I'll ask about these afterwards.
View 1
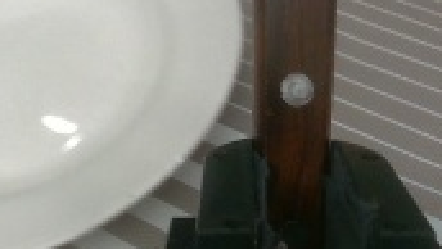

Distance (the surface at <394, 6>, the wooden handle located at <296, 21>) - 22.7 centimetres
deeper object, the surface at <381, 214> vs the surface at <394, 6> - The surface at <394, 6>
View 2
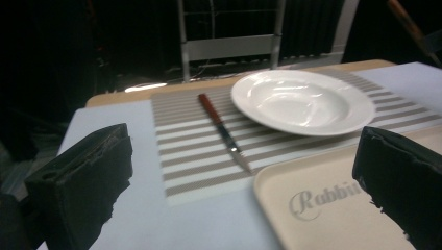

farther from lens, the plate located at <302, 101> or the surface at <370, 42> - The surface at <370, 42>
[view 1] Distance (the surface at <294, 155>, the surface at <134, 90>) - 17.5 centimetres
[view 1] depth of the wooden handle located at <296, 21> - 8.3 centimetres
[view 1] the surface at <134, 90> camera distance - 25.3 centimetres
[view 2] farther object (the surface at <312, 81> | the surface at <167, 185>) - The surface at <312, 81>
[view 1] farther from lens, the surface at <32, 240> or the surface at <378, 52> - The surface at <378, 52>
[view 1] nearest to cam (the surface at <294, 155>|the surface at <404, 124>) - The surface at <294, 155>
